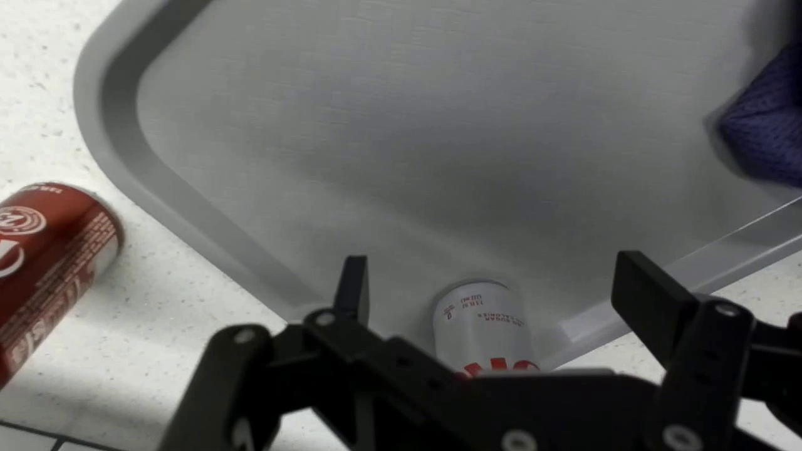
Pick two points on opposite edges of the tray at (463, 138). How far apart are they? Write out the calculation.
True size ≈ 33.9 cm
Edges: (116, 184), (769, 184)
Size in pixels = 769 − 116 = 653 px
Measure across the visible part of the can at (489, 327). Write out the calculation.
True size ≈ 5.3 cm
Edges: (434, 334), (526, 323)
Size in pixels = √((526 − 434)² + (334 − 323)²) = 93 px
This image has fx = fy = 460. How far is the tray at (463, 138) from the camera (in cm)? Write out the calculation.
Distance = focal length × true size / size in pixels = 460 × 33.9 / 653 = 23.9 cm
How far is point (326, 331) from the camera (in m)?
0.107
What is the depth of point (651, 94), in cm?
22.1
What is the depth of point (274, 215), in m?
0.252
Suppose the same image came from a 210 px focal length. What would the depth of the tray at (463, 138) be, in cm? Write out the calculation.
Distance = focal length × true size / size in pixels = 210 × 33.9 / 653 = 10.9 cm
